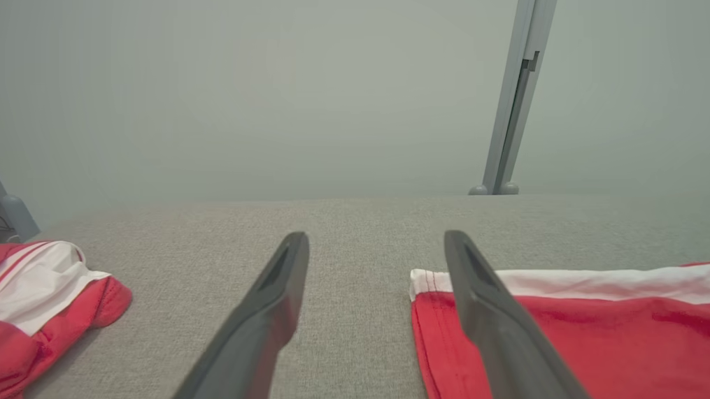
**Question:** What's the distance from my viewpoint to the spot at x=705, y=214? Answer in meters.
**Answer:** 0.362 meters

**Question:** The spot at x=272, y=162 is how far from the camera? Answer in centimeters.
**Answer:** 69.2 centimeters

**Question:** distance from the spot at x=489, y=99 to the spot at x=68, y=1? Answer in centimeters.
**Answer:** 70.7 centimeters

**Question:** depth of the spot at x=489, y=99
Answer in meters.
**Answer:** 0.632 meters

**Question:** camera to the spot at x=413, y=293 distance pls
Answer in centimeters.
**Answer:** 24.6 centimeters

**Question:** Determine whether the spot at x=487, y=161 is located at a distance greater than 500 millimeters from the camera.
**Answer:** Yes

